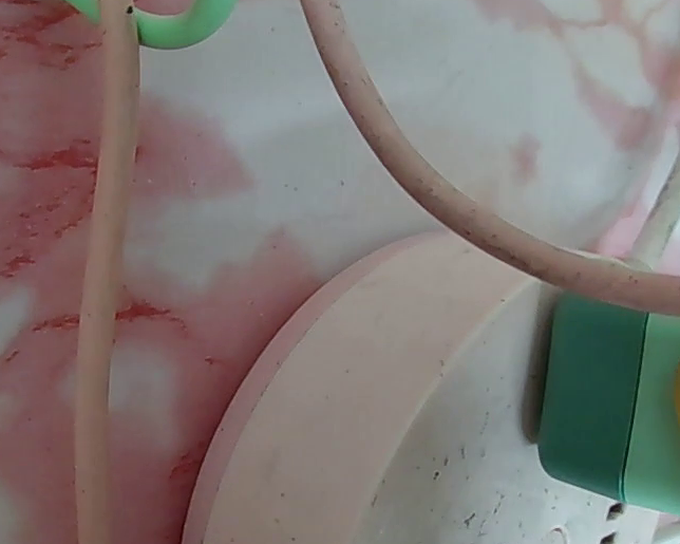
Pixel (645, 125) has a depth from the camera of 16.8 cm.
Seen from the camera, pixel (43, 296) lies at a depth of 7.5 cm.
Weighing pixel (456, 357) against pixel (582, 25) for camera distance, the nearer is pixel (456, 357).
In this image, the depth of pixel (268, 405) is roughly 8.8 cm.
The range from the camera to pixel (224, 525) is 8.4 cm.
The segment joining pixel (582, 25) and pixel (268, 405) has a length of 10.9 cm.
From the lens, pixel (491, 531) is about 8.8 cm away.
